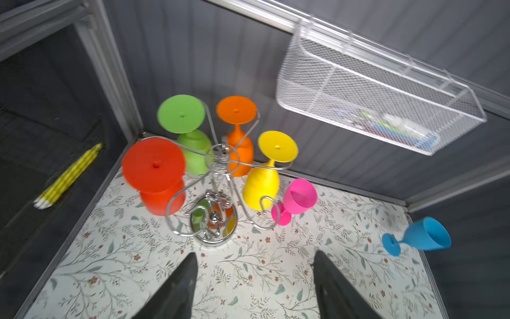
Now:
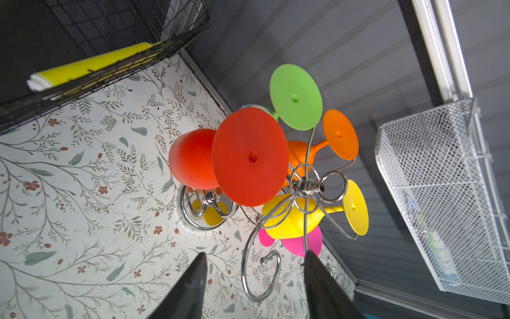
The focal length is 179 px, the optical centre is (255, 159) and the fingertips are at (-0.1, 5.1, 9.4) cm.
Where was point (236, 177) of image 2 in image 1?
[155, 181]
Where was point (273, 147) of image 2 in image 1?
[165, 152]
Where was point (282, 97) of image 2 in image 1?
[170, 120]
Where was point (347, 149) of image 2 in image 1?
[247, 115]
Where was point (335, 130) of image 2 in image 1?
[232, 110]
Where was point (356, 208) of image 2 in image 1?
[281, 147]
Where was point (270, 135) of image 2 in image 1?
[158, 148]
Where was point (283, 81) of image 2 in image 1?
[167, 111]
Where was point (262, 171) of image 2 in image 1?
[166, 168]
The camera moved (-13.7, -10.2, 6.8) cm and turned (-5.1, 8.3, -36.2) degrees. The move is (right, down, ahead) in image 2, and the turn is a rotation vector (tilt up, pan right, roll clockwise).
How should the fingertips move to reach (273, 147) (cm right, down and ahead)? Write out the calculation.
Same point in image 1: (165, 152)
Lens distortion: small
Corrected for the turn = (165, 152) rotated by (5.1, -8.3, 36.2) degrees = (159, 70)
Shift in x = 159 − 273 = -114 px
Pixels from centre = 159 − 255 = -96 px
Depth = (focal length × move right − pixels from centre × move ahead) / shift = (179 × (-13.7) − (-96) × 6.8) / (-114) = (-2452.3 − (-652.8)) / (-114) = -1799.5 / (-114) = 15.8 cm
Right of the camera = (x − centre x) × depth / focal length = (273 − 255) × 15.8 / 179 = 1.6 cm
Down from the camera = (y − centre y) × depth / focal length = (147 − 159) × 15.8 / 179 = -1.1 cm
Offset = (right, down, depth) − fingertips = (1.6, -1.1, 15.8) − (-0.1, 5.1, 9.4) = (1.7, -6.2, 6.4) cm
Is that point where the fingertips would close? no
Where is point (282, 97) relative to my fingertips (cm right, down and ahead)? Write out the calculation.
Same point in image 1: (170, 120)
Lens distortion: small
Corrected for the turn = (170, 120) rotated by (5.1, -8.3, 36.2) degrees = (184, 44)
Shift in x = 184 − 282 = -98 px
Pixels from centre = 184 − 255 = -71 px
Depth = (focal length × move right − pixels from centre × move ahead) / shift = (179 × (-13.7) − (-71) × 6.8) / (-98) = (-2452.3 − (-482.8)) / (-98) = -1969.5 / (-98) = 20.1 cm
Right of the camera ≈ 3.1 cm
Down from the camera ≈ -6.5 cm
Offset = (right, down, depth) − fingertips = (3.1, -6.5, 20.1) − (-0.1, 5.1, 9.4) = (3.2, -11.6, 10.7) cm
Is that point where the fingertips would close? no
